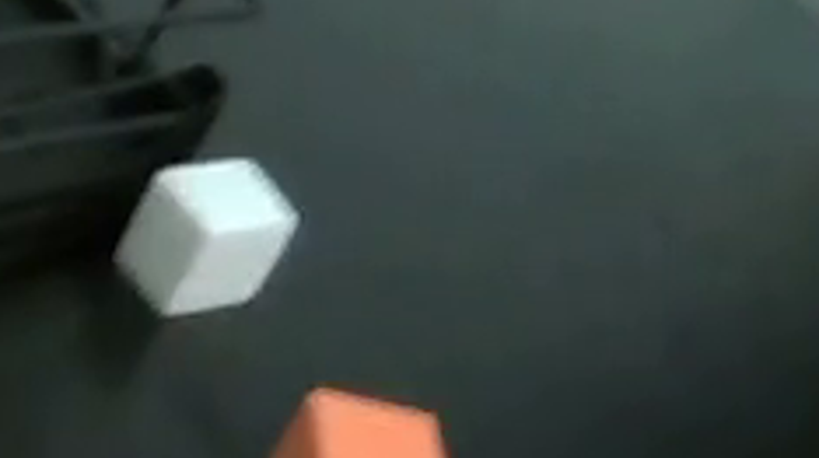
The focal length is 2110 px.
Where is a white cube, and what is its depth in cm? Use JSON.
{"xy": [201, 249], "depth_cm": 60.2}
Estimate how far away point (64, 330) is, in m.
0.586
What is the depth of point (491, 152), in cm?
78.7
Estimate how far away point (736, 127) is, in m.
0.909
